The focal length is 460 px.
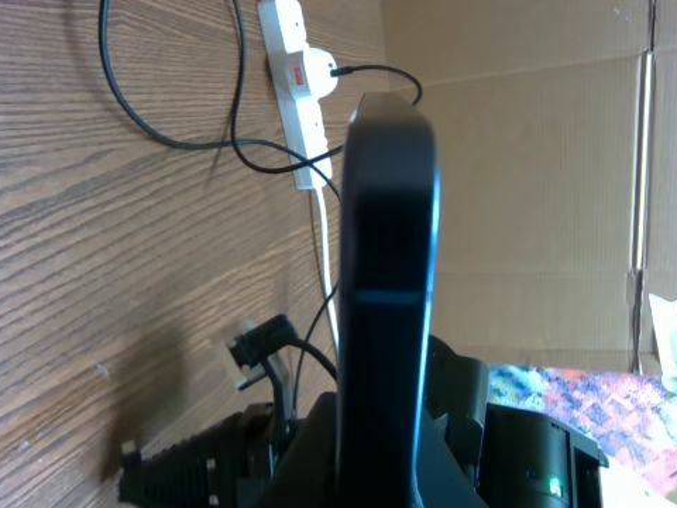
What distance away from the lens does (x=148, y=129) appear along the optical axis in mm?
331

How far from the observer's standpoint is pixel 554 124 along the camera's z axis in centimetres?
79.8

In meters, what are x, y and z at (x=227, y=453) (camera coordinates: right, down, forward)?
(-0.067, 0.121, 0.280)

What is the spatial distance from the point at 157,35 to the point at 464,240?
71.4 cm

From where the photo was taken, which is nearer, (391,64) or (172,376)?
(172,376)

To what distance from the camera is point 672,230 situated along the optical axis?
0.779 meters

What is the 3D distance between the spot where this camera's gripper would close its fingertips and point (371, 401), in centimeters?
4.0

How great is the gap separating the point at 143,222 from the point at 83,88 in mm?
94

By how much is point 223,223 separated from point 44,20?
0.194 meters

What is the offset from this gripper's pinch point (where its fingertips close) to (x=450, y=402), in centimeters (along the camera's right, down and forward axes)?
(5.4, 4.2, 13.6)

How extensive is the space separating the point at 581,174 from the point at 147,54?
0.741 m

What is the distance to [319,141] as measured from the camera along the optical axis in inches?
21.44

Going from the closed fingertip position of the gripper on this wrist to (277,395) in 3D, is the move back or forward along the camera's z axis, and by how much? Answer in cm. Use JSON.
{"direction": "forward", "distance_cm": 19.7}

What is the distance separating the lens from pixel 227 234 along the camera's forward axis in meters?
0.423

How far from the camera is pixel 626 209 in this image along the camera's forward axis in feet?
2.609

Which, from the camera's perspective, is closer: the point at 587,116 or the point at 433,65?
the point at 587,116

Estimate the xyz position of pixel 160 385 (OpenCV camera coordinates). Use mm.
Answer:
(-132, 98, 345)

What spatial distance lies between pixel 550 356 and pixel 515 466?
2.485 ft

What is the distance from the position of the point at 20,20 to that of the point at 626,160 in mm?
850

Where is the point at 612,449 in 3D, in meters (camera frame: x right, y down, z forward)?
(0.590, 0.420, 0.952)

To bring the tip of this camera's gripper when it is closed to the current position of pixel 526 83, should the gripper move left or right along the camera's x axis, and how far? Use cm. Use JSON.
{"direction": "right", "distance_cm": 33.1}

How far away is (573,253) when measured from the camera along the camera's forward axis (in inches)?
33.63

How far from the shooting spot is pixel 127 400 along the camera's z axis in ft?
1.044

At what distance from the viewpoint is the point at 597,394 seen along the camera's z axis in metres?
0.928

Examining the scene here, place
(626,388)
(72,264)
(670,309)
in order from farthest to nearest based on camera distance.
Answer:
1. (626,388)
2. (670,309)
3. (72,264)

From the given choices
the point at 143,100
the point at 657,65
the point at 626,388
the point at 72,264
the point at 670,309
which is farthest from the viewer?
the point at 626,388

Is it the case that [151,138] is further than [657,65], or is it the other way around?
[657,65]
